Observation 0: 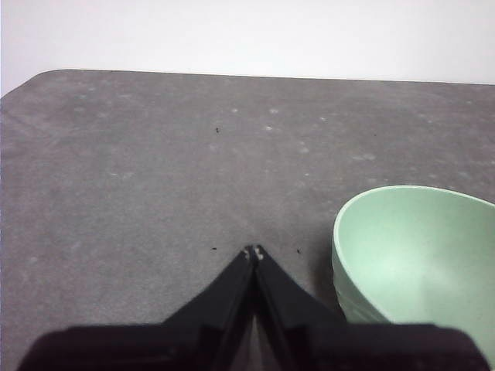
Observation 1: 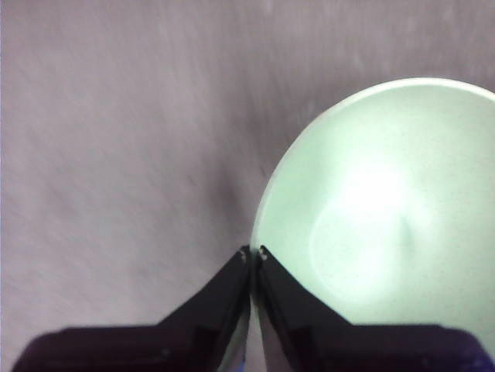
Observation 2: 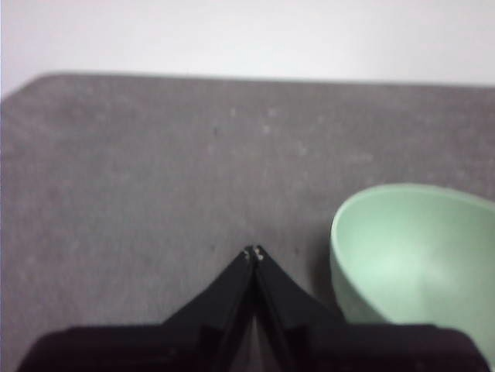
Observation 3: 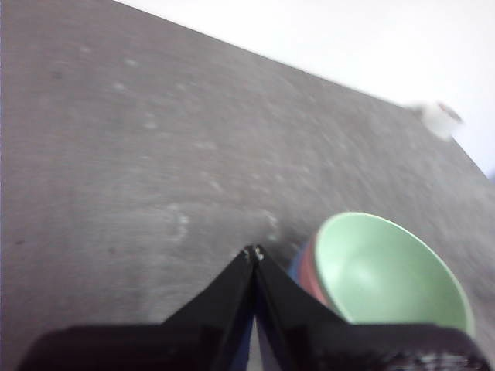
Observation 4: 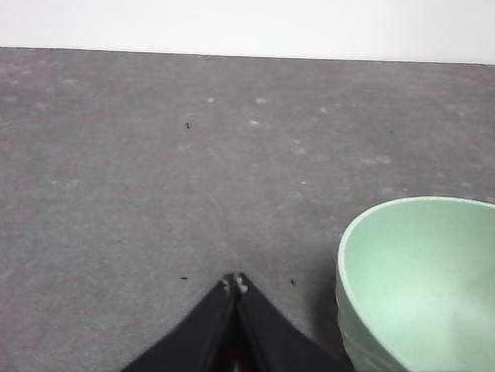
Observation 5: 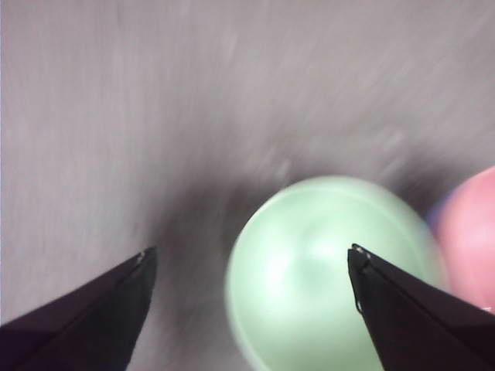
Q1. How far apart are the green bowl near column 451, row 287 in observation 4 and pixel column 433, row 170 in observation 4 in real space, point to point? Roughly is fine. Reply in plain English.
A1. A straight line from the green bowl near column 451, row 287 in observation 4 to pixel column 433, row 170 in observation 4 would be 8 inches long.

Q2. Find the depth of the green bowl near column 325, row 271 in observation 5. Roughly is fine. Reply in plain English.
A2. The range from the camera to the green bowl near column 325, row 271 in observation 5 is 12 inches.

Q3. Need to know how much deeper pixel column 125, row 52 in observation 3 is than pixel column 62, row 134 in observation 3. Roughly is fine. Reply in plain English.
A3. Pixel column 125, row 52 in observation 3 is more remote from the camera than pixel column 62, row 134 in observation 3 by 7 inches.

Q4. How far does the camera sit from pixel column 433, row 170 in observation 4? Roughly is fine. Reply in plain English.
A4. Relative to the camera, pixel column 433, row 170 in observation 4 sits at a depth of 18 inches.

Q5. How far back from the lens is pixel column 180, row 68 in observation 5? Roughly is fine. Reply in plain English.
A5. The distance between the lens and pixel column 180, row 68 in observation 5 is 16 inches.

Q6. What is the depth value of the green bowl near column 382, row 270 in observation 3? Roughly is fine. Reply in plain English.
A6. In camera coordinates, the green bowl near column 382, row 270 in observation 3 has a depth of 16 inches.

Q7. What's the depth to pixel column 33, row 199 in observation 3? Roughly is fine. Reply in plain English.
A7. The range from the camera to pixel column 33, row 199 in observation 3 is 13 inches.

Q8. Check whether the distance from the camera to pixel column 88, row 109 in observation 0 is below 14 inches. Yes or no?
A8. No.

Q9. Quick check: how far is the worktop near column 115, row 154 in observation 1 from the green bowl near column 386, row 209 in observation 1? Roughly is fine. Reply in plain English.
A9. Going straight from the worktop near column 115, row 154 in observation 1 to the green bowl near column 386, row 209 in observation 1 covers 12 inches.

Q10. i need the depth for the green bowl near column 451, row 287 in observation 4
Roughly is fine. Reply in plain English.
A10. Measured from the camera, the green bowl near column 451, row 287 in observation 4 is 11 inches away.

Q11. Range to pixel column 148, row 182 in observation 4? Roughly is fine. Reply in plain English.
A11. Along the camera's viewing axis, pixel column 148, row 182 in observation 4 is 16 inches out.

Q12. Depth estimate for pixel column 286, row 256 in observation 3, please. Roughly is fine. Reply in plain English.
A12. The camera sees pixel column 286, row 256 in observation 3 at a depth of 17 inches.

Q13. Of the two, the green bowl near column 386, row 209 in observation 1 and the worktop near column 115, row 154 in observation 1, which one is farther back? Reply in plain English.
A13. Looking at the green bowl near column 386, row 209 in observation 1 and the worktop near column 115, row 154 in observation 1, the one further back is the worktop.

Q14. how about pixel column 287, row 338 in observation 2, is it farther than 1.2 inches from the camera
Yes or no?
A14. Yes.

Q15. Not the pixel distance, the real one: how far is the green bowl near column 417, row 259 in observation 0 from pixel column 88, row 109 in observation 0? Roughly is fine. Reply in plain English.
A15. The vector from the green bowl near column 417, row 259 in observation 0 to pixel column 88, row 109 in observation 0 has a length of 20 inches.

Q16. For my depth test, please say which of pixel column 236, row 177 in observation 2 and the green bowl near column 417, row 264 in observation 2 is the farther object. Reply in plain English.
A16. Of pixel column 236, row 177 in observation 2 and the green bowl near column 417, row 264 in observation 2, the camera is farther from pixel column 236, row 177 in observation 2.

